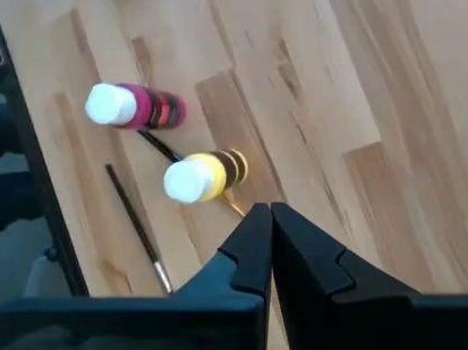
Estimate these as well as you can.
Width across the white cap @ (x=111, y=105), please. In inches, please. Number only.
1.3
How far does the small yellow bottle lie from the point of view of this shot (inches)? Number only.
9.1
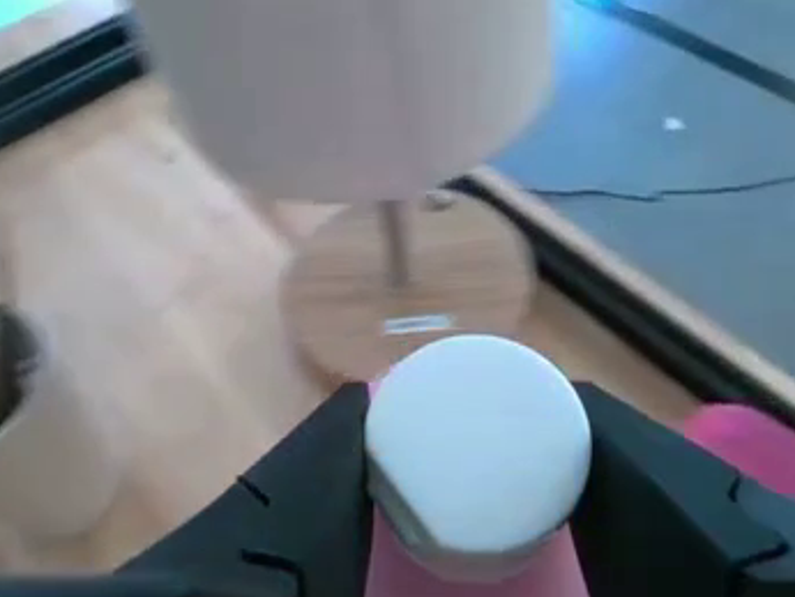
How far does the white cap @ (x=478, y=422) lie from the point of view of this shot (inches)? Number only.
3.5
